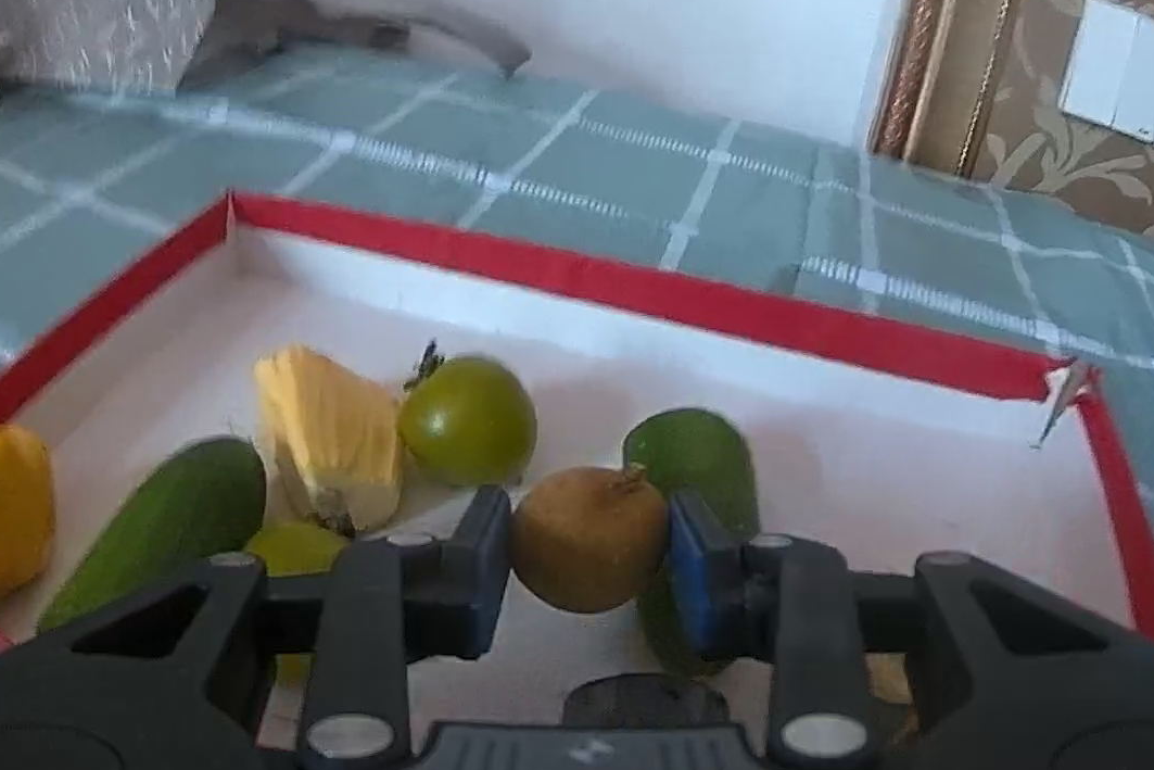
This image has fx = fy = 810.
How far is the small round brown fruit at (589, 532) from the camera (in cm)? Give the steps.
Actual span ~ 2.4 cm
Edges: (589, 467), (589, 613)
Span in the image = 613 - 467 = 146 px
Distance = focal length * actual span / span in the image = 810 * 2.4 / 146 = 13.3 cm
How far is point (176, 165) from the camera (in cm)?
37.0
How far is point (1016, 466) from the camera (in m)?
0.244
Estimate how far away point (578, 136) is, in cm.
45.0
